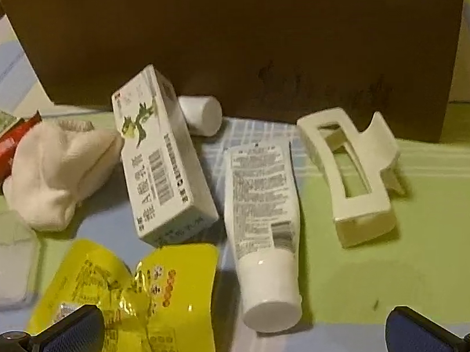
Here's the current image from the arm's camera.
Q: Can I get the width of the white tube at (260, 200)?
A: 3.5 centimeters
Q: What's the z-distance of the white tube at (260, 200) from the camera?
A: 24.9 centimeters
